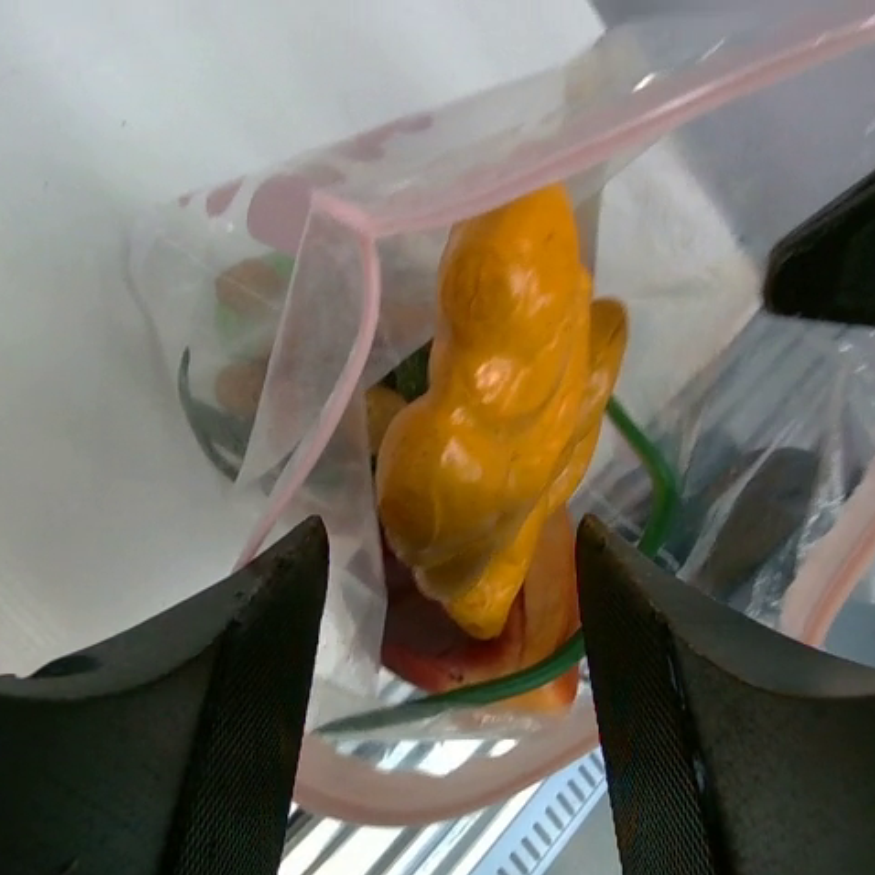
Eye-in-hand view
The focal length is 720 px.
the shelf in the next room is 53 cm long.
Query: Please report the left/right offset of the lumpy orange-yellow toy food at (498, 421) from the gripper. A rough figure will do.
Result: Right: 10 mm
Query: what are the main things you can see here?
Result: plastic bag, lumpy toy food, green stem-like pieces, black gripper fingers
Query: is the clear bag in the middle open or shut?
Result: it's open at the top.
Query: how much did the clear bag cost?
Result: can't tell from the photo
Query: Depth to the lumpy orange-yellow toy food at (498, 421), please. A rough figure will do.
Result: 125 mm
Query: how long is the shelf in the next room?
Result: the shelf in the next room is 53 cm long.
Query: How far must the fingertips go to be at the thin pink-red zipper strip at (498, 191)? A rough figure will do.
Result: 66 mm
